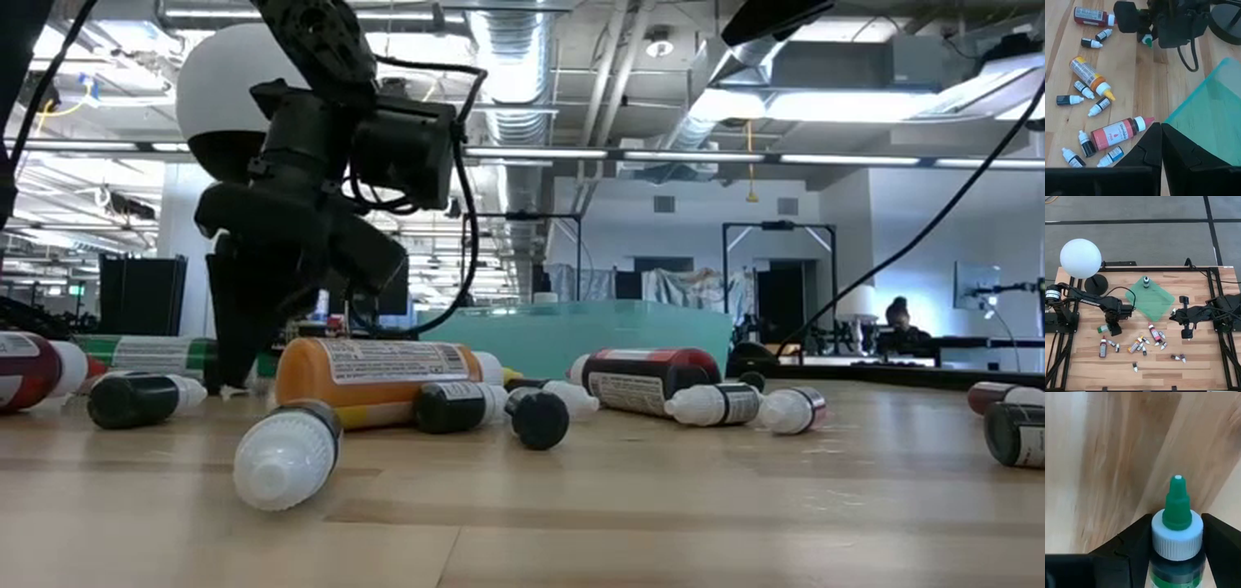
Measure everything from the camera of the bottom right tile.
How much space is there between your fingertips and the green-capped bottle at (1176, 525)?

roughly 2.4 centimeters

